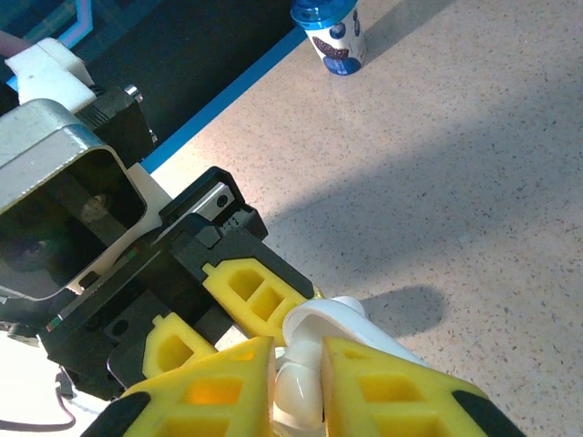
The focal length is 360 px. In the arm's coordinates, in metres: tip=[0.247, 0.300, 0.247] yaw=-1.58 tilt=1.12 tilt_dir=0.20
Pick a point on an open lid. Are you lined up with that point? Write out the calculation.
Open lid: pixel (332, 319)
Spot straight below the gripper: (303, 357)
Error right in the image ≈ 0.010 m
Error up in the image ≈ 0.008 m
Image right, in the arm's axes = (cos(yaw), sin(yaw)) = (cos(-1.58), sin(-1.58)) = (-0.009, -1.000)
Image up, in the arm's axes = (-sin(yaw), cos(yaw)) = (1.000, -0.009)
Move = error right × image right + error up × image up = 0.010 × (-0.009, -1.000) + 0.008 × (1.000, -0.009) = (0.008, -0.010) m
New position = tip + move = (0.247, 0.300) + (0.008, -0.010) = (0.255, 0.290) m
Distance to move = √(0.008² + (-0.010)²) = 0.013 m
Lined up (within 0.02 m)? 0.013 < 0.02, so yes
